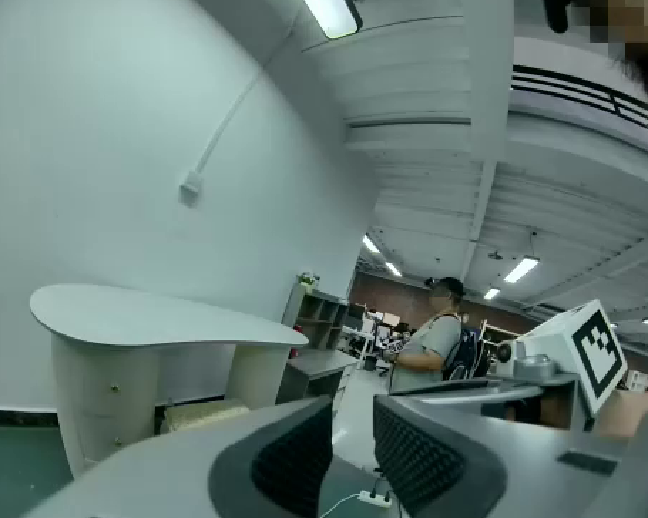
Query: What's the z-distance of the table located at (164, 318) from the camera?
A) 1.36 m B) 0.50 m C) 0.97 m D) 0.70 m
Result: D)
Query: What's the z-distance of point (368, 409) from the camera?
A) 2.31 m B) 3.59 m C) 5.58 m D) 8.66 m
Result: A)
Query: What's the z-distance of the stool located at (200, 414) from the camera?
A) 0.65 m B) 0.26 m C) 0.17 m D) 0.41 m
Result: A)
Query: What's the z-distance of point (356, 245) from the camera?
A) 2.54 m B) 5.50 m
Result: A)
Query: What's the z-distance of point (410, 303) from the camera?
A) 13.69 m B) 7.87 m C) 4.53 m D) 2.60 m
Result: C)
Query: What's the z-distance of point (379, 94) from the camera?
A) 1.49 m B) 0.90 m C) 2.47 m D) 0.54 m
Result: A)
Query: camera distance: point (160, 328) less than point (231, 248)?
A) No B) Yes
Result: B)
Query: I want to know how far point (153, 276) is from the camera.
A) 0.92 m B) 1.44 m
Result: A)
